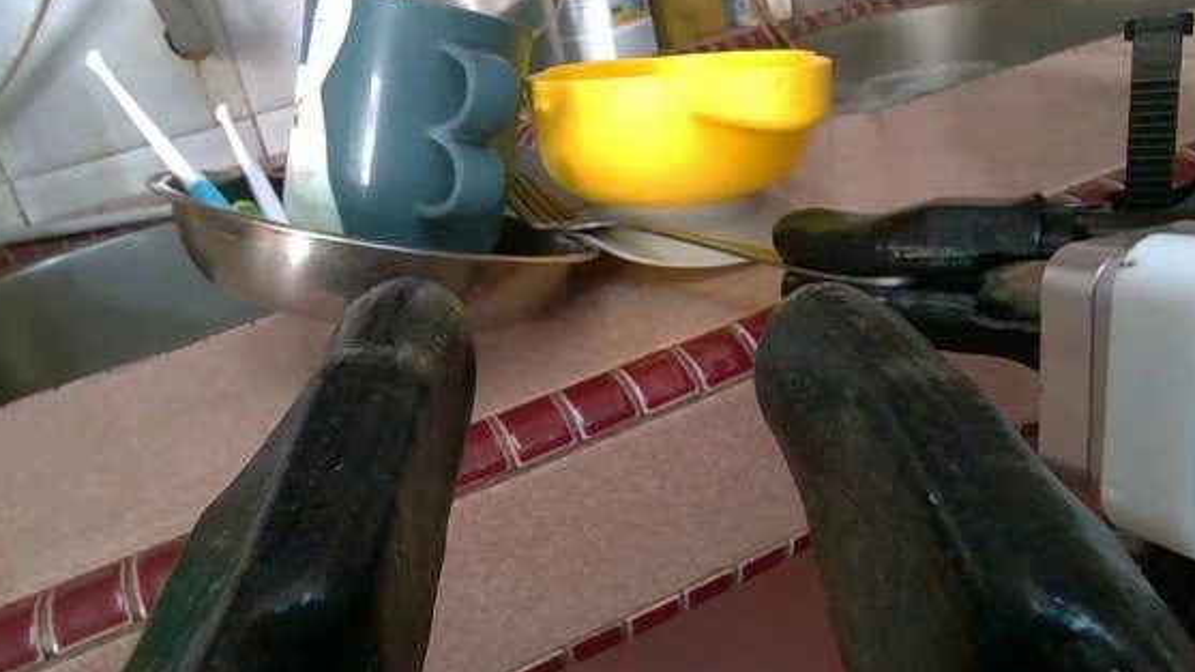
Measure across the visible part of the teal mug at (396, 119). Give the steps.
True size ≈ 5.8 cm
Edges: (325, 107), (509, 139)
Size in the image = √((509 - 325)² + (139 - 107)²) = 187 px
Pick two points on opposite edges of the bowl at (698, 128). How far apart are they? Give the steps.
True size ≈ 10.0 cm
Edges: (538, 141), (820, 119)
Size in the image = √((820 - 538)² + (141 - 119)²) = 283 px
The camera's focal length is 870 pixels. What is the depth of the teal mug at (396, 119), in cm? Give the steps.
Distance = focal length × true size / size in the image = 870 × 5.8 / 187 = 27.0 cm
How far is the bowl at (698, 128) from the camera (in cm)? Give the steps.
Distance = focal length × true size / size in the image = 870 × 10.0 / 283 = 30.7 cm
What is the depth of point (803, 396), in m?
0.094
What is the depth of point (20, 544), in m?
0.234
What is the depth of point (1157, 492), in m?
0.125
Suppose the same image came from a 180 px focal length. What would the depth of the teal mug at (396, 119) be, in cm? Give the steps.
Distance = focal length × true size / size in the image = 180 × 5.8 / 187 = 5.6 cm
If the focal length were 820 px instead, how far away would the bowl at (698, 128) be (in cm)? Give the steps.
Distance = focal length × true size / size in the image = 820 × 10.0 / 283 = 29.0 cm
